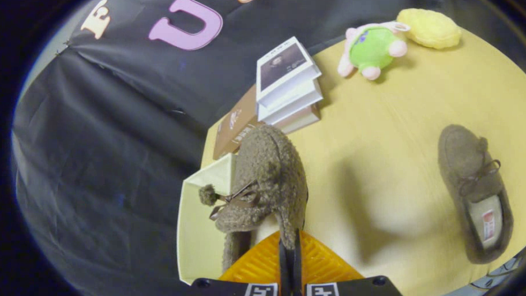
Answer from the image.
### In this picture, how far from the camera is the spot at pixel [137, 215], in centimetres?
It's roughly 64.7 centimetres from the lens.

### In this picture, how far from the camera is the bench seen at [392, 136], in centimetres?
It's roughly 29.0 centimetres from the lens.

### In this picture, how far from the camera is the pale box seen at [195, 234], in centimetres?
It's roughly 35.6 centimetres from the lens.

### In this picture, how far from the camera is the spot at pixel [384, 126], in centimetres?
It's roughly 30.7 centimetres from the lens.

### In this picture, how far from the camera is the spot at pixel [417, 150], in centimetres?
It's roughly 24.4 centimetres from the lens.

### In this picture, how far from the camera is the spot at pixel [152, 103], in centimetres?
It's roughly 88.5 centimetres from the lens.

